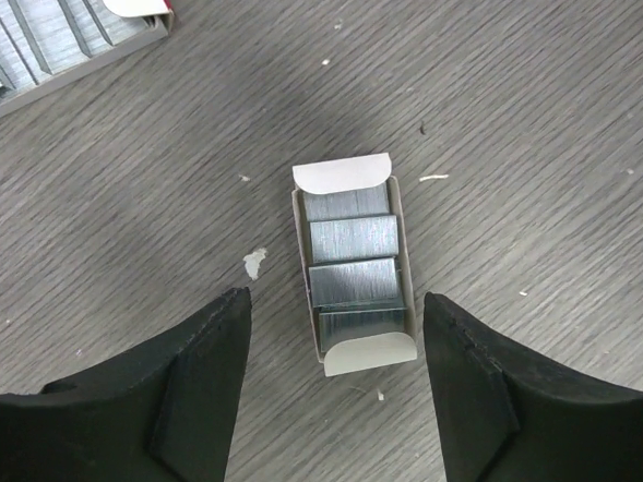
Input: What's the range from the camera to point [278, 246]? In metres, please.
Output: about 0.154 metres
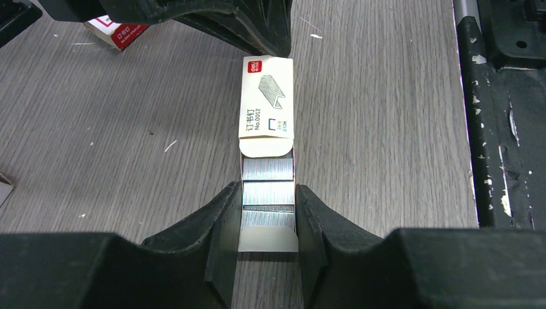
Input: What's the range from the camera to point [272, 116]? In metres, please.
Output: about 0.151 metres
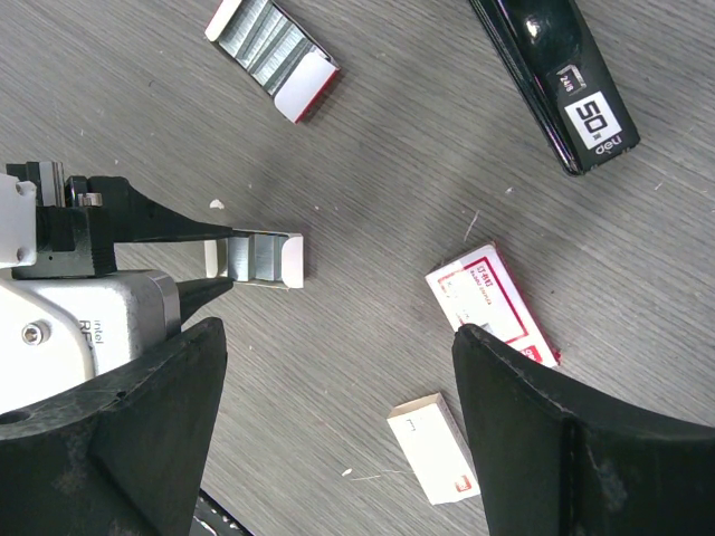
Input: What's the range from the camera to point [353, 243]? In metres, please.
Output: about 0.268 metres
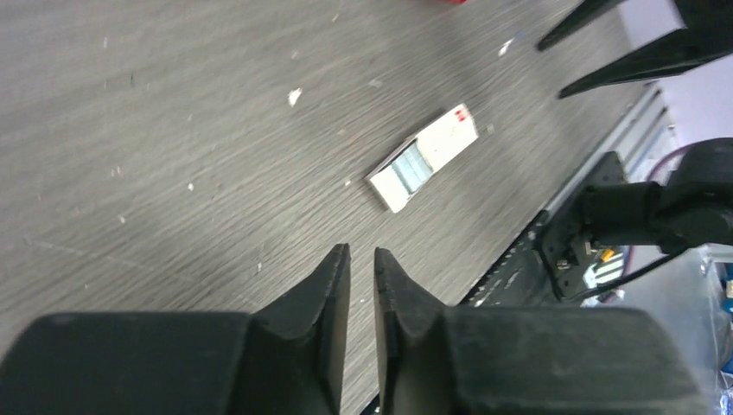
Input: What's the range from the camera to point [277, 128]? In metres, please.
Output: about 0.222 metres
